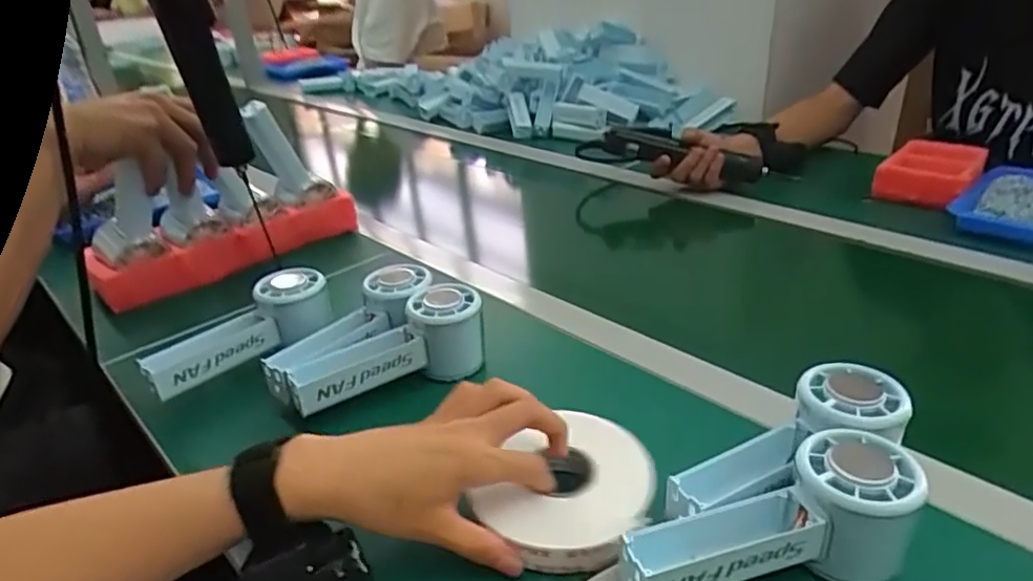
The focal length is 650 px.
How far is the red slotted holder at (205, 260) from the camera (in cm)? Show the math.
Endpoints: (90, 283), (356, 222)
Actual span ≈ 29.7 cm
Span in the image = √((356 − 90)² + (283 − 222)²) = 273 px
Depth = focal length × actual span ÷ span in the image = 650 × 29.7 ÷ 273 = 70.7 cm
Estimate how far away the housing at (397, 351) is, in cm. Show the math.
Endpoints: (286, 374), (482, 328)
Actual span ≈ 15.2 cm
Span in the image = √((482 − 286)² + (374 − 328)²) = 201 px
Depth = focal length × actual span ÷ span in the image = 650 × 15.2 ÷ 201 = 49.2 cm
